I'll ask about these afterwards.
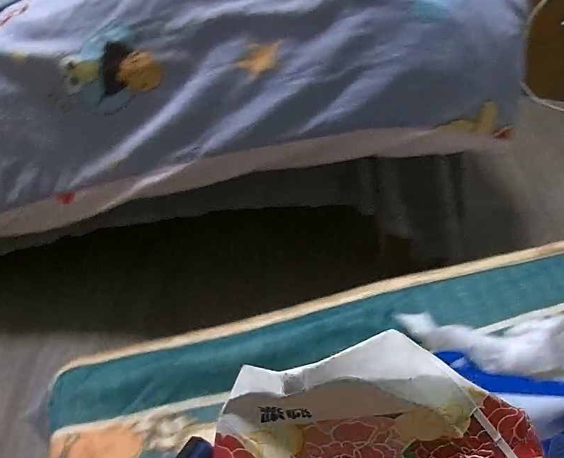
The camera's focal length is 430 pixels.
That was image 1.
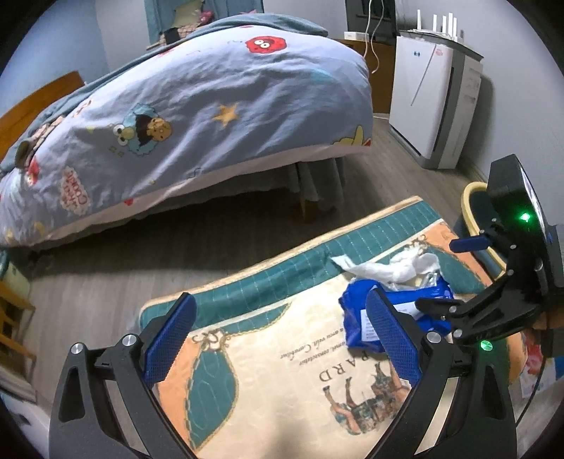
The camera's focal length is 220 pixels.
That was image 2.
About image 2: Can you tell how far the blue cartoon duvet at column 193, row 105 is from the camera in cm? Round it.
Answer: 34
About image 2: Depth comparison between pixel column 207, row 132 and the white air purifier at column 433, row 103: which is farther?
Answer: white air purifier at column 433, row 103
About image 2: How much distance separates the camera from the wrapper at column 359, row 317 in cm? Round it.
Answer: 20
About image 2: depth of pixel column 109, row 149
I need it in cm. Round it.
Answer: 36
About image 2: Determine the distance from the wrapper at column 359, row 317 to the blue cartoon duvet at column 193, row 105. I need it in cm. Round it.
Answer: 44
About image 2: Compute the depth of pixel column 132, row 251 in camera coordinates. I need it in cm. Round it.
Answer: 64
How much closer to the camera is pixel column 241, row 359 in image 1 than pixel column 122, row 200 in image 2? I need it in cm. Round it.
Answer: 13
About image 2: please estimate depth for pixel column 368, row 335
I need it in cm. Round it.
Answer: 19
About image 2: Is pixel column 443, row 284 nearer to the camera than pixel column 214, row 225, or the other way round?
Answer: pixel column 443, row 284
